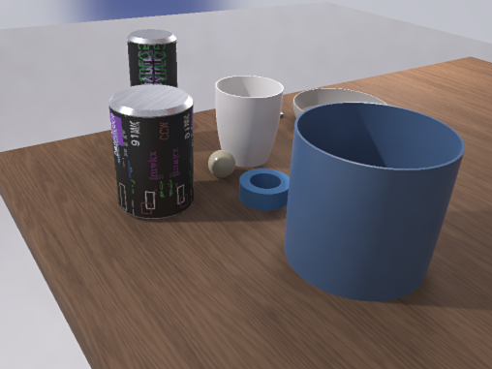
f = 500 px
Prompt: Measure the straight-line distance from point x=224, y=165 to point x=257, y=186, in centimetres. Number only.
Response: 4.2

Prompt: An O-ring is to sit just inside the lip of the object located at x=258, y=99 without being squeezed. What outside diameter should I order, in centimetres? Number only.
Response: 7.3

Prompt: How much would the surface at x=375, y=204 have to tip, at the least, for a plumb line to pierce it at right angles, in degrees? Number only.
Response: 90

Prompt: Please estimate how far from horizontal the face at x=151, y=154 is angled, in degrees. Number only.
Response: 90

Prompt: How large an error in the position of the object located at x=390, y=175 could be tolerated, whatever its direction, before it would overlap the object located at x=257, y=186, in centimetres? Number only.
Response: 2.9

